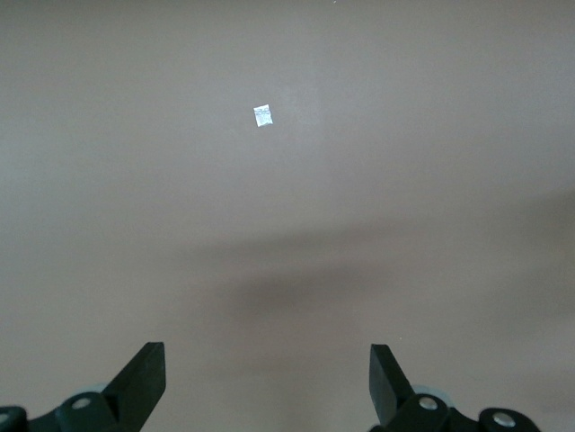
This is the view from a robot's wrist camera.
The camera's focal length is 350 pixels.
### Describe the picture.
Two black gripper fingers reach in from the bottom edge over a plain greyish surface with a small whitish square scrap on it.

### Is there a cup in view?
No, there is no cup in view.

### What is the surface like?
It is a plain, smooth greyish-beige surface with soft shadows or reflections on it.

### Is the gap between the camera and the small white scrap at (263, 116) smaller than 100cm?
Yes.

